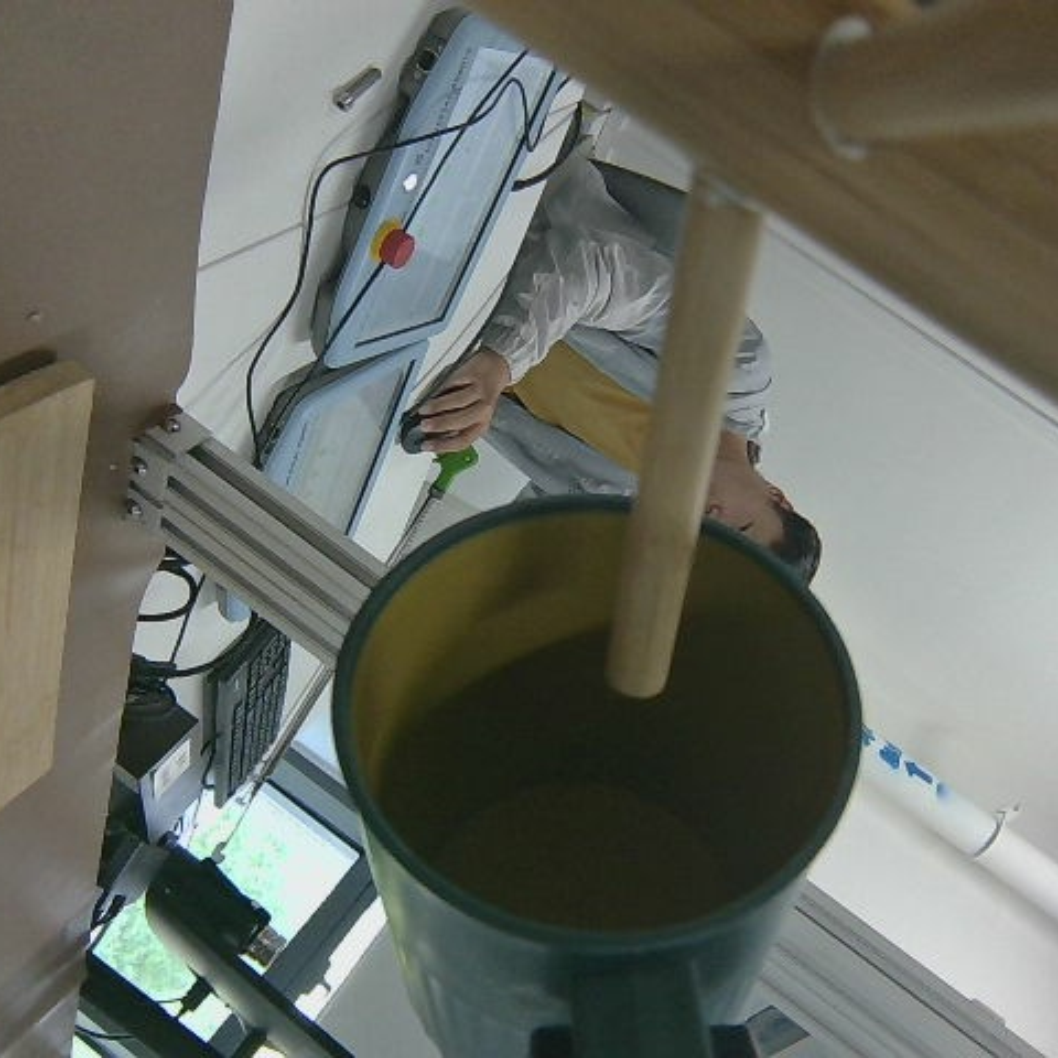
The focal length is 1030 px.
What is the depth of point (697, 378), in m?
0.13
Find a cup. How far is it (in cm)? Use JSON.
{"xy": [591, 854], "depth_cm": 20.9}
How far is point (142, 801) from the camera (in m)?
1.04
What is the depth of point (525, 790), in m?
0.22
